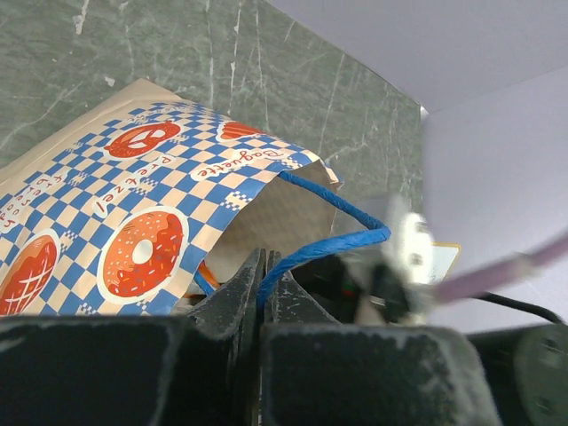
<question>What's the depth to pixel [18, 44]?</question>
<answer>~0.395 m</answer>
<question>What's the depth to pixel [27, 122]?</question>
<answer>~0.392 m</answer>
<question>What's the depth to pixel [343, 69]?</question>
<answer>~0.776 m</answer>
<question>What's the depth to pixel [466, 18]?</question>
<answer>~0.660 m</answer>
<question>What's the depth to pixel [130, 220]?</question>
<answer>~0.194 m</answer>
